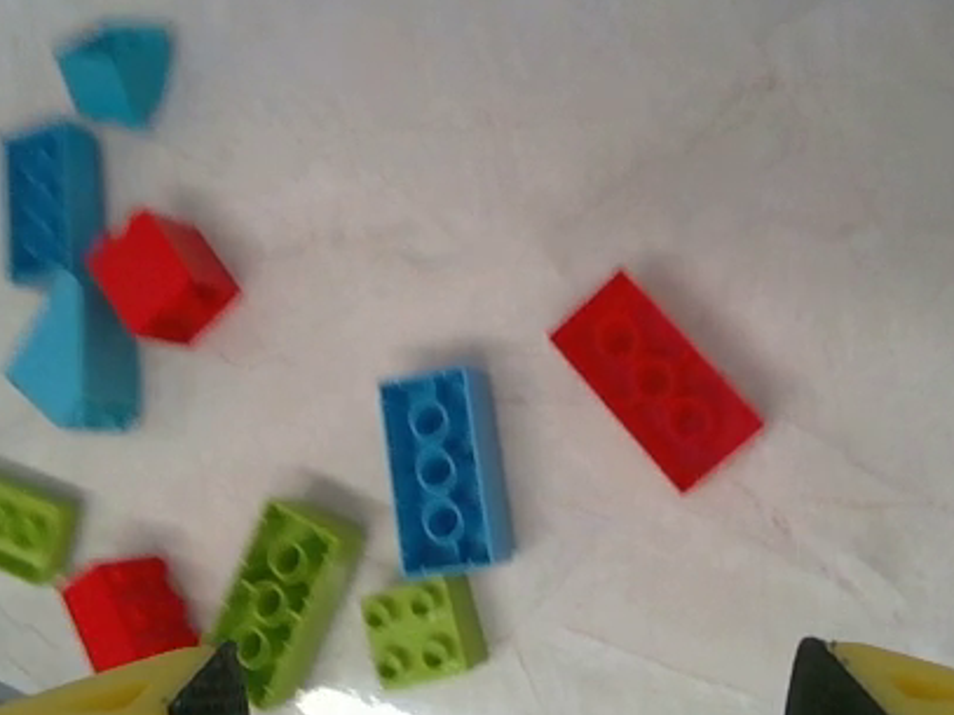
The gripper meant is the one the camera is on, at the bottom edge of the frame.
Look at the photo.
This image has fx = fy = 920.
What is the fingertip distance to the loose bricks, in centimeters?
20.6 cm
Is the long red brick sitting left or right of the fingertips?
right
Robot, how far forward along the gripper's axis is the long red brick from your fingertips, in centimeters?
17.5 cm
